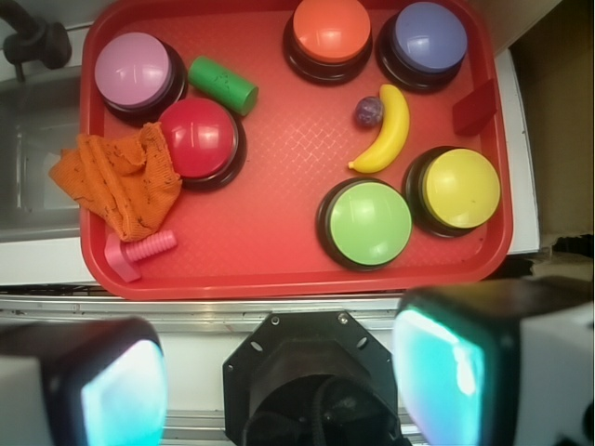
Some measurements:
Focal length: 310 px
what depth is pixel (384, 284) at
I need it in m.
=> 0.279
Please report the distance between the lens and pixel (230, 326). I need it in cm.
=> 28.4
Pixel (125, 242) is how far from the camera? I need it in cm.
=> 26.8
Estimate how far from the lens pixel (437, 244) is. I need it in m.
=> 0.289
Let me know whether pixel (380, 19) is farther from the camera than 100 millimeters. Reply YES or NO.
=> YES
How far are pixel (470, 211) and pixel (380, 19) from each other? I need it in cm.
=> 21.1
